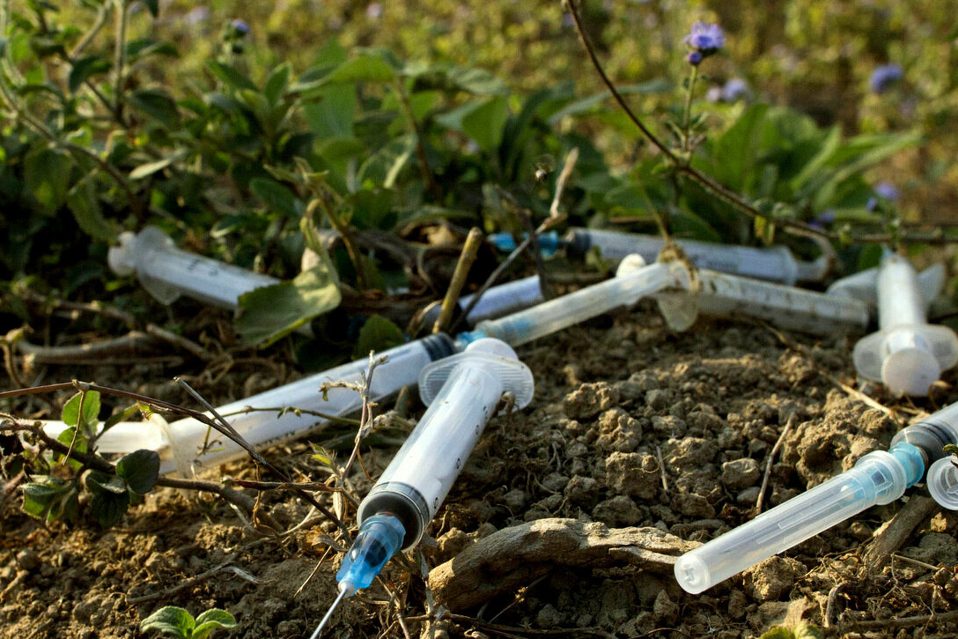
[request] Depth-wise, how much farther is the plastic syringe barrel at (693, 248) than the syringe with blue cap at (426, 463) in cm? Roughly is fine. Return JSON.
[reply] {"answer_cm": 11}
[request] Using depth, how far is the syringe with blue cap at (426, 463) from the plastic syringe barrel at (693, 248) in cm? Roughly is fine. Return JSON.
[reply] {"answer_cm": 14}
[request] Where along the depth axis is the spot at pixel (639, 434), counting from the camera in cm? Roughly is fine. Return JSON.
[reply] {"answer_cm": 29}
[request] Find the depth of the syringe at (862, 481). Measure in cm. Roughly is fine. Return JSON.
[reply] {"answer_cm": 26}
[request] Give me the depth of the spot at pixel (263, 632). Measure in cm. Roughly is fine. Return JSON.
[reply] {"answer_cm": 26}
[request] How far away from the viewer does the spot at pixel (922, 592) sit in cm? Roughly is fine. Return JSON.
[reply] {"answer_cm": 25}
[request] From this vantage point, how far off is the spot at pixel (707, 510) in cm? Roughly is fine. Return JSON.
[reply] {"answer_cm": 28}
